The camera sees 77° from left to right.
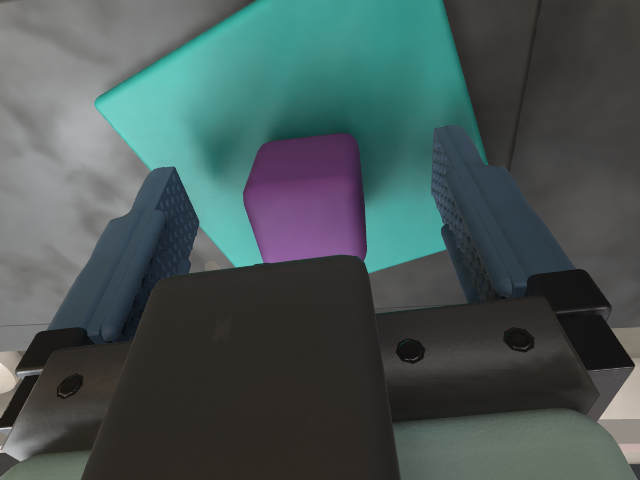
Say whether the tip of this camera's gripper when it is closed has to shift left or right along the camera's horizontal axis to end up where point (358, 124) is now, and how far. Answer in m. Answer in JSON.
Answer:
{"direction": "right", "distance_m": 0.020}

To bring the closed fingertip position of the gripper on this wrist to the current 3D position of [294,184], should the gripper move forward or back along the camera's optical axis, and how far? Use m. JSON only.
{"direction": "back", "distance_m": 0.026}

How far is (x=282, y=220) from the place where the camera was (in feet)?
0.445

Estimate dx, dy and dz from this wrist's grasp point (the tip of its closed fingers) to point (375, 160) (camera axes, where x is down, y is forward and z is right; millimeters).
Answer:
(-8, 7, 27)

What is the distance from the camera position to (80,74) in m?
0.156

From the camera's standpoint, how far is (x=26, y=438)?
6.7 cm

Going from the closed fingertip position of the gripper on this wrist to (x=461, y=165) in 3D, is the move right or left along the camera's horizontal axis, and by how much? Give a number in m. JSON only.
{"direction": "right", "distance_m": 0.048}

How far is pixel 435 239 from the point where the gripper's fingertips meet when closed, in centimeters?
7.1

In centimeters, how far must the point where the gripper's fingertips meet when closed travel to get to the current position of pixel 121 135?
7.8

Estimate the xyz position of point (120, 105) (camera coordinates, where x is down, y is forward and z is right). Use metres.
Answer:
(-0.051, 0.155, -0.076)

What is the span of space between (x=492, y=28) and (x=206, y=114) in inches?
4.18

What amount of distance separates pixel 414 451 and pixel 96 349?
0.061m

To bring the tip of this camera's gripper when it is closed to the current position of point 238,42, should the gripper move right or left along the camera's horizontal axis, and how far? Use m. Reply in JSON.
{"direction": "left", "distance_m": 0.023}

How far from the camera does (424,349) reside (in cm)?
6.8

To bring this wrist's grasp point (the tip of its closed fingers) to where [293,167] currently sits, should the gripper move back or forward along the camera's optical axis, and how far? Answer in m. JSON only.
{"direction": "back", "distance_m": 0.019}

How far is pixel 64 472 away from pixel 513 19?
16.7 centimetres

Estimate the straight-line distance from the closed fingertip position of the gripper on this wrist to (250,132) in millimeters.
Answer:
29

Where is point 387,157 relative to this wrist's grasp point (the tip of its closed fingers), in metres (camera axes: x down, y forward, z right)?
(-0.009, 0.006, 0.032)

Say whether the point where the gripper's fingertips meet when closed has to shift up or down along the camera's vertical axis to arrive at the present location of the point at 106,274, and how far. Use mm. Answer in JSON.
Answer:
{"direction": "down", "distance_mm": 33}

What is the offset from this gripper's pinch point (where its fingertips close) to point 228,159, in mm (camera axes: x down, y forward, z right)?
(-10, 11, -33)
